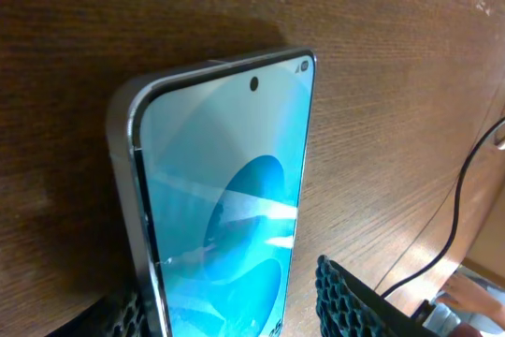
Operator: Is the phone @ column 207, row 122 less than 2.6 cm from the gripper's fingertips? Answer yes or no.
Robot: no
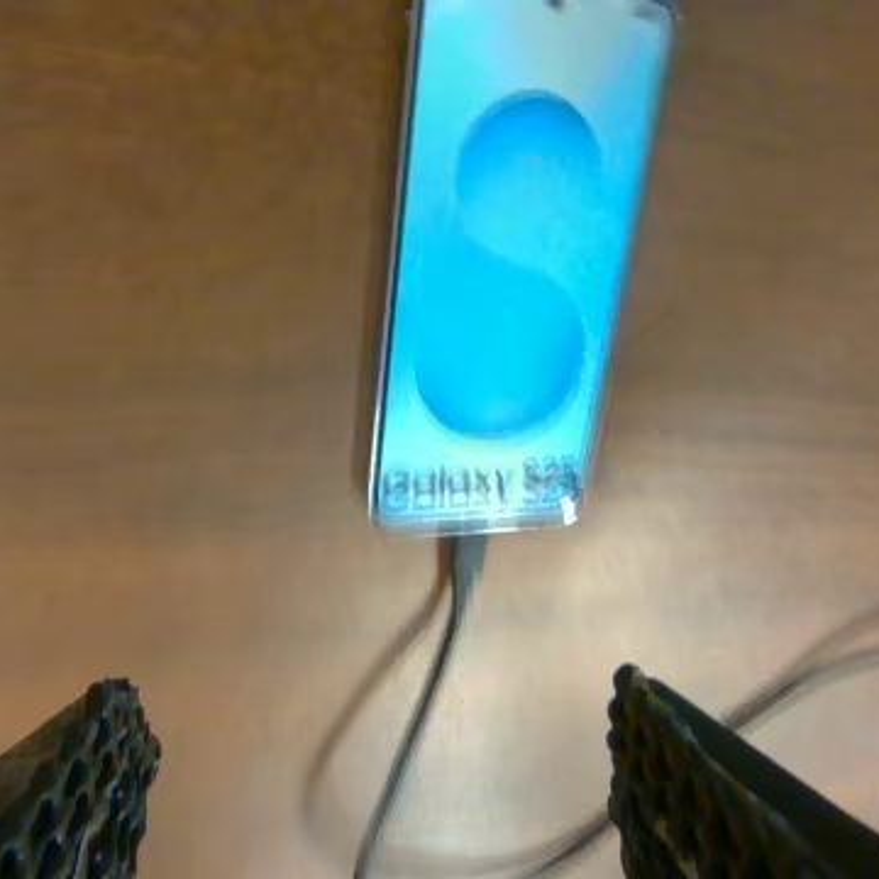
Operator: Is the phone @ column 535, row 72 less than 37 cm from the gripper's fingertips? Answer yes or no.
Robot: yes
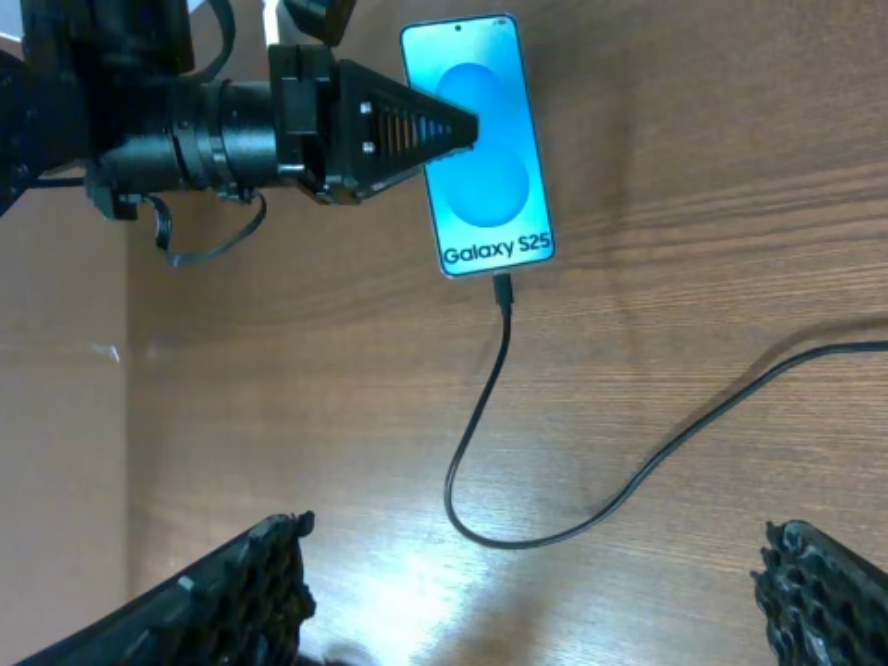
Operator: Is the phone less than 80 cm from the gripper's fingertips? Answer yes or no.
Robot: yes
